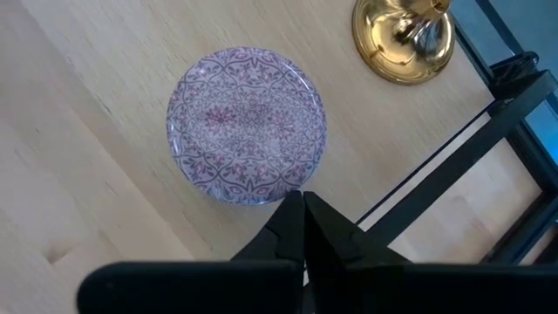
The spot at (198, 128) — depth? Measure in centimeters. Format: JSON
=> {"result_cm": 11.1}
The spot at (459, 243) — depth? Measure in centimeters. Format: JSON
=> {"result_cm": 33.5}
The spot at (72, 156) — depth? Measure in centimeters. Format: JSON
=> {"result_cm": 25.6}
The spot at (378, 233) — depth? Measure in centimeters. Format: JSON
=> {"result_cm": 28.9}
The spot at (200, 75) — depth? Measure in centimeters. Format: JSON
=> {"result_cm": 11.3}
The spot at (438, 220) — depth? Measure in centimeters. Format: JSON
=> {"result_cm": 33.1}
